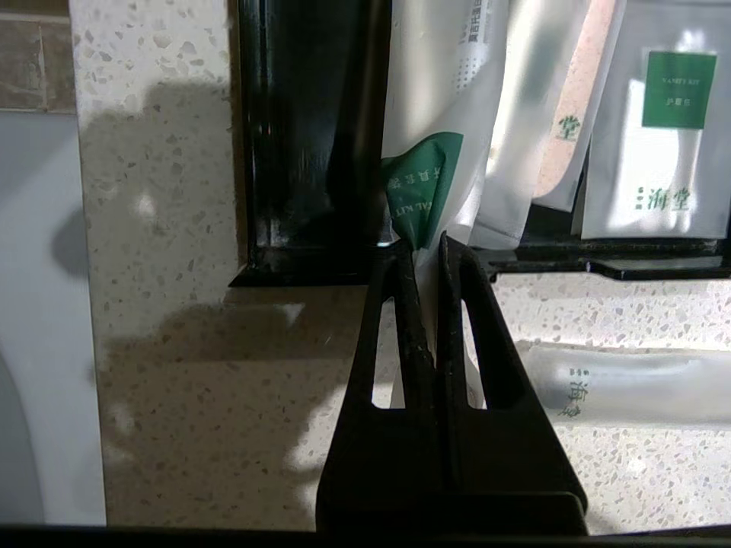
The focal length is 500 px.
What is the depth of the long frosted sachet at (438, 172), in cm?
15.2
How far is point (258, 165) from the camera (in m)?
0.185
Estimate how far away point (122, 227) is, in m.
0.192
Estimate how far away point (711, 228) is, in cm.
20.8
